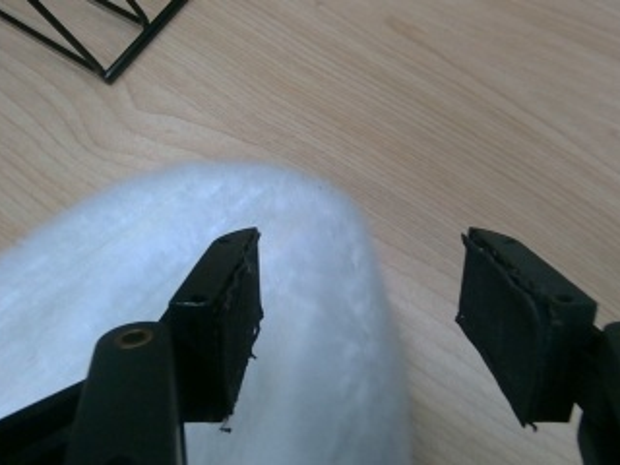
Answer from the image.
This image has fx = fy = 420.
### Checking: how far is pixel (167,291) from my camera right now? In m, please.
0.172 meters

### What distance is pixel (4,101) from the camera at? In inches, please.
8.0 inches

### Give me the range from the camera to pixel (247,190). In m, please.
0.183 meters

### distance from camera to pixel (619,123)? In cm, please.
18.3 centimeters

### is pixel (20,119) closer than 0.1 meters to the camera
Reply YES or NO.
NO

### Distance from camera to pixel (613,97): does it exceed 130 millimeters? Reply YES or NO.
YES

